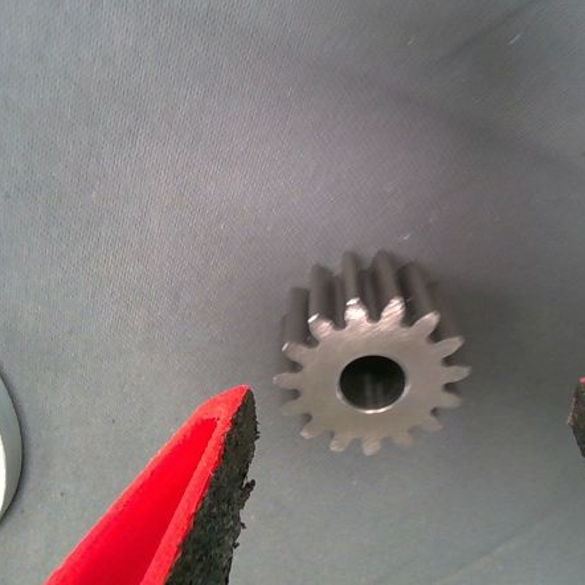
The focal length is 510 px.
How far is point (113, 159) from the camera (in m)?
0.106
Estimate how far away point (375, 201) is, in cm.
11.5
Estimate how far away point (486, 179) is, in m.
0.115
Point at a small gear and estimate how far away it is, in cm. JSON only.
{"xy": [371, 336], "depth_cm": 10.4}
